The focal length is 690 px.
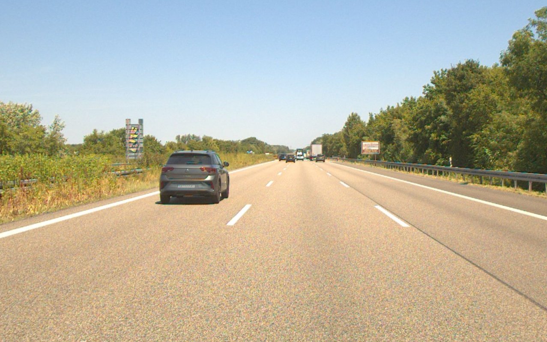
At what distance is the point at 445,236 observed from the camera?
41.7 feet

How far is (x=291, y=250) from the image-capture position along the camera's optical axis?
10.9 metres

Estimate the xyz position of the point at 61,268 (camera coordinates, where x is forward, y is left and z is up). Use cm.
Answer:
(932, 279, -122)

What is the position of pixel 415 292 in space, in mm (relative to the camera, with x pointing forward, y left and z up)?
(7610, -1568, -1277)

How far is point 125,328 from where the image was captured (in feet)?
20.1

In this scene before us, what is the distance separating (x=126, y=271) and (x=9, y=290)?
65.8 inches

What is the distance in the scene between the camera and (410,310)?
680cm

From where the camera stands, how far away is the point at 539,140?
36636 mm

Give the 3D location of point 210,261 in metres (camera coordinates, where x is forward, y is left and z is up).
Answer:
(9.98, 0.89, -1.22)

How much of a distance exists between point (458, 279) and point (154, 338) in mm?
4212

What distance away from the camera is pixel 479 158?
49874 mm

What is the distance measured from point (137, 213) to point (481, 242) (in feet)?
29.2

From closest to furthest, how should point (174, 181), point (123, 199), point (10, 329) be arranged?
point (10, 329), point (174, 181), point (123, 199)

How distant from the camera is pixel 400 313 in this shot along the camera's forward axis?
21.9ft

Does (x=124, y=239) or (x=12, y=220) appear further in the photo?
(x=12, y=220)

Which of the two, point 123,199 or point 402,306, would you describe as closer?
point 402,306

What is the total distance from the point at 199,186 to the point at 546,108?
22.5m

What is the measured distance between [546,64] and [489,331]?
29248 mm

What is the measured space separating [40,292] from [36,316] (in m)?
1.19

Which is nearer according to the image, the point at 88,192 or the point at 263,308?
the point at 263,308

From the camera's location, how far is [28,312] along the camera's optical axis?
22.4 feet

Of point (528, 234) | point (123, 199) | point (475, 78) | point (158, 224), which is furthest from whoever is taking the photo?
point (475, 78)

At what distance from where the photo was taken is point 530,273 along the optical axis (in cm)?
883
